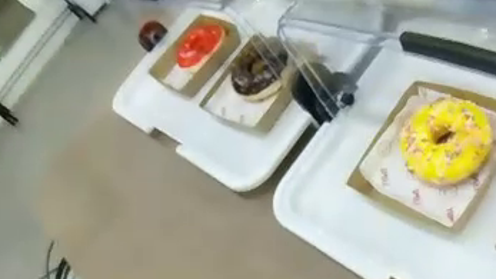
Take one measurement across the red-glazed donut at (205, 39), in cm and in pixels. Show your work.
Real span ≈ 9.4 cm
Edge pixels: (177, 65), (218, 24)
Span in the image = √((218 − 177)² + (65 − 24)²) = 58 px
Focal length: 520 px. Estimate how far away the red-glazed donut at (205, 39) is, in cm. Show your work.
Distance from the camera = focal length × real span ÷ span in the image = 520 × 9.4 ÷ 58 = 84.3 cm
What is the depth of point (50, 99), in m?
3.491
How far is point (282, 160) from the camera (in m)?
0.629
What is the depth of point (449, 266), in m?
0.448
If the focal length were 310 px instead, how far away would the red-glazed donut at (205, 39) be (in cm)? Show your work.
Distance from the camera = focal length × real span ÷ span in the image = 310 × 9.4 ÷ 58 = 50.2 cm
